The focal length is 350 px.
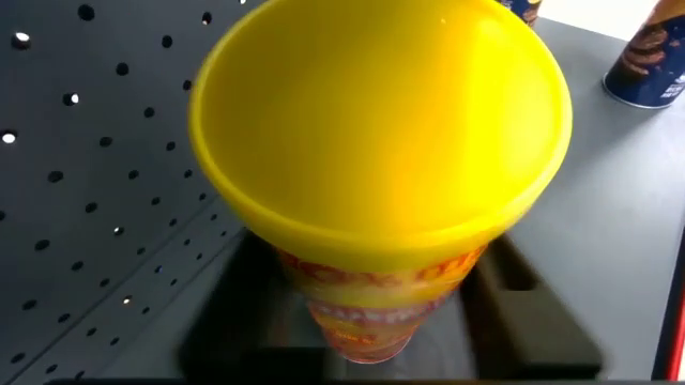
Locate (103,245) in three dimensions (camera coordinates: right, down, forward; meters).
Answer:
(-0.141, 0.026, 0.202)

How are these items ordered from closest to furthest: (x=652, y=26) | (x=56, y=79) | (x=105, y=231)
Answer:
(x=56, y=79)
(x=105, y=231)
(x=652, y=26)

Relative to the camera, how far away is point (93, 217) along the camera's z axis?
0.626 feet

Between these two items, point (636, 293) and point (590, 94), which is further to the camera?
point (590, 94)

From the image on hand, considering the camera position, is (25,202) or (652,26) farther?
(652,26)

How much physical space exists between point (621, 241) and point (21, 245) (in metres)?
0.383

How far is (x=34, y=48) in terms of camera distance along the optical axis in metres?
0.144

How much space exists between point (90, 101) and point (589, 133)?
1.312 ft

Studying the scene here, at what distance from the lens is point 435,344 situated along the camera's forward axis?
22.9 centimetres

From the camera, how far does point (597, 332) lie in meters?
0.227

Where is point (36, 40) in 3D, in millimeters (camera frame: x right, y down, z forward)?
(-128, -68, 143)

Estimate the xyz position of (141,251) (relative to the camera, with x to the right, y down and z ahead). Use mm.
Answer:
(-132, 33, 226)

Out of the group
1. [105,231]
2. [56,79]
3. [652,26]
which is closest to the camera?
[56,79]

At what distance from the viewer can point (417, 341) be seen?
0.231 m

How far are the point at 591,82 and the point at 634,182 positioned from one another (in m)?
0.144

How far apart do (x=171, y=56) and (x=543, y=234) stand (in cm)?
28.6

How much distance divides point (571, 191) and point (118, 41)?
33.8 centimetres

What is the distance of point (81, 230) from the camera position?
0.618ft

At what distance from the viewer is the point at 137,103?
0.610ft

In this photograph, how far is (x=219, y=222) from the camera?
27.1cm

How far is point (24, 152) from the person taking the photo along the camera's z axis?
15.4 centimetres

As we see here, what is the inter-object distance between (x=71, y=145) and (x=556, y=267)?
12.33 inches

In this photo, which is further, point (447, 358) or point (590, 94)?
point (590, 94)
